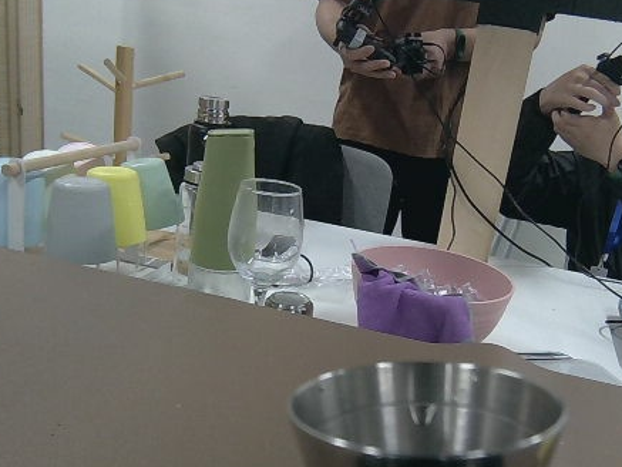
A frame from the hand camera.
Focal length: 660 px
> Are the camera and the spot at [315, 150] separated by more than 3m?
no
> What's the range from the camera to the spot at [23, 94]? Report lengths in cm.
Approximately 197cm.
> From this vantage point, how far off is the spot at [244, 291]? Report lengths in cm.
74cm.
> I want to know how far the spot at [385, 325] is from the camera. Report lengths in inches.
27in.
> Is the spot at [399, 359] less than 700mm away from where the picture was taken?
yes
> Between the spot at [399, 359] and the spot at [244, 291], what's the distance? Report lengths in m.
Somewhere around 0.26m.
